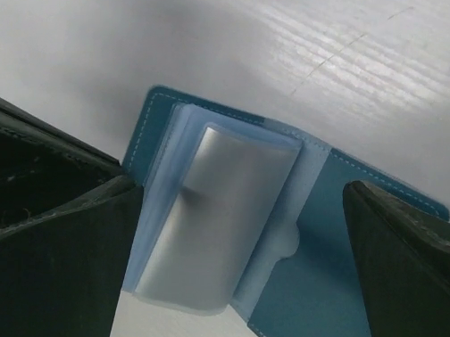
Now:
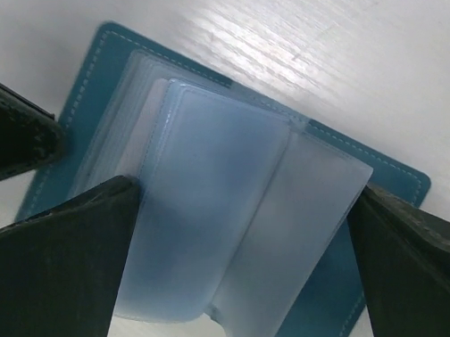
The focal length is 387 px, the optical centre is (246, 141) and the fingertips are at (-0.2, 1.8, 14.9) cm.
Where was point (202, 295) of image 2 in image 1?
[222, 289]
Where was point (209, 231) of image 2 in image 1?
[225, 232]
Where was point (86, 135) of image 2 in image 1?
[142, 176]
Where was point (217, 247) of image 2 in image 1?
[233, 247]
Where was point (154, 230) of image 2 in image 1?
[177, 235]
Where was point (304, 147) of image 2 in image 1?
[311, 166]
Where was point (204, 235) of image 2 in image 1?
[220, 236]
